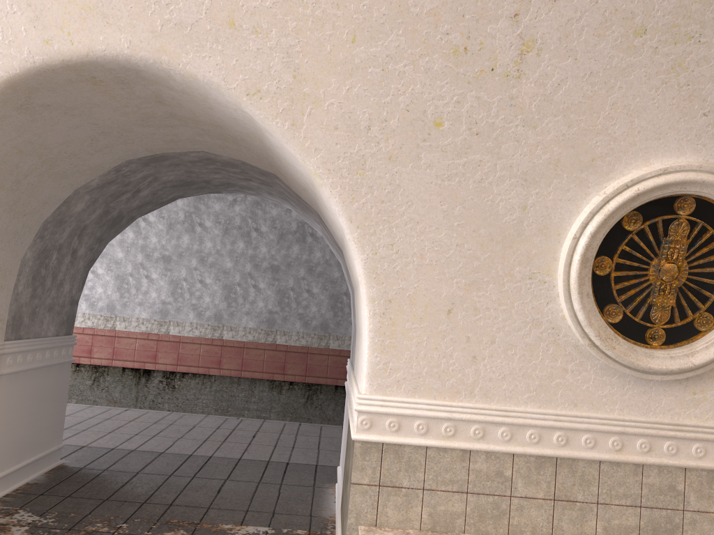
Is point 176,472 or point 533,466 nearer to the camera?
point 533,466

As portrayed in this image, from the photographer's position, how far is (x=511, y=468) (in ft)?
11.5

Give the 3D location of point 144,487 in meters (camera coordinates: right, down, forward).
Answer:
(-1.86, 1.93, 5.43)

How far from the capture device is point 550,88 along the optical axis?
3.11 metres

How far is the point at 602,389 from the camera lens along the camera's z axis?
3.56 m

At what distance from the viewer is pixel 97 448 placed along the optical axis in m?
6.59

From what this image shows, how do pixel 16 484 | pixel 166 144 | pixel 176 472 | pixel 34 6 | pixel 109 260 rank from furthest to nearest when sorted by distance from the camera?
pixel 109 260, pixel 176 472, pixel 16 484, pixel 166 144, pixel 34 6

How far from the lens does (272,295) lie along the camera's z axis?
11.6m

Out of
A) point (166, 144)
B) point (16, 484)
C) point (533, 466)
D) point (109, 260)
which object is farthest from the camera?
point (109, 260)

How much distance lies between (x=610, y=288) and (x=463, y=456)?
1445 millimetres

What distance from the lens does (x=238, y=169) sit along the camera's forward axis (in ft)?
17.5

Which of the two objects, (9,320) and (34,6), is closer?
(34,6)

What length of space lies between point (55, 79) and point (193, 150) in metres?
1.63

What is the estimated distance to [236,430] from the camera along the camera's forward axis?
813cm

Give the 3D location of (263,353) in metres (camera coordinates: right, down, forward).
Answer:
(-1.75, 1.62, 11.60)

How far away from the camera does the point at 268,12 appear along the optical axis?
294 cm

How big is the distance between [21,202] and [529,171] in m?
3.45

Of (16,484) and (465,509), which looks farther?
(16,484)

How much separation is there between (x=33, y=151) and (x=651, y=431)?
163 inches

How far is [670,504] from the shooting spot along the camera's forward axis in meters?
3.54

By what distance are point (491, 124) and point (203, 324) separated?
9294 mm

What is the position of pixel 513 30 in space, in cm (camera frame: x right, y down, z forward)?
(75, -113, 295)

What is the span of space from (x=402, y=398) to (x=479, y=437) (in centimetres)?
49
